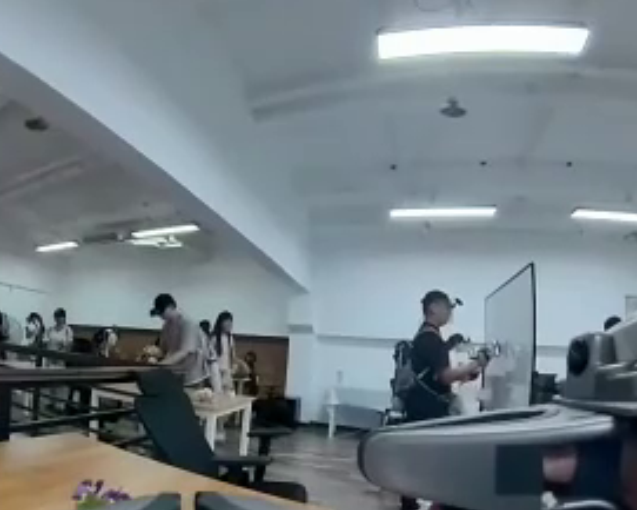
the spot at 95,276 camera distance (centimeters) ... 548.6
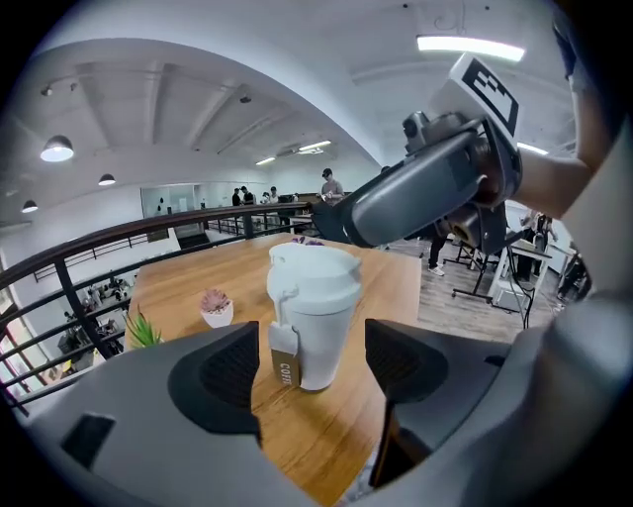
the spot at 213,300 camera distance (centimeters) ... 24.8
